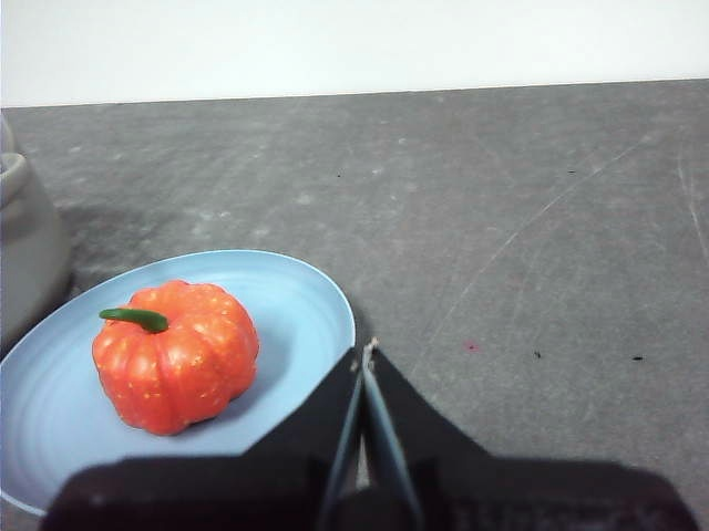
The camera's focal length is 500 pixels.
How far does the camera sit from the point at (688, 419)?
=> 24.3 cm
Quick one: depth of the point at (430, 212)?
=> 43.0 cm
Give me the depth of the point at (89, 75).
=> 80.3 cm
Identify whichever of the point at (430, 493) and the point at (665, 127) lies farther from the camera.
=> the point at (665, 127)
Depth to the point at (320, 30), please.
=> 70.8 cm
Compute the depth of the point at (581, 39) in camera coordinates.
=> 66.1 cm
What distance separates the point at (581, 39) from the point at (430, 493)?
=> 73.5 cm
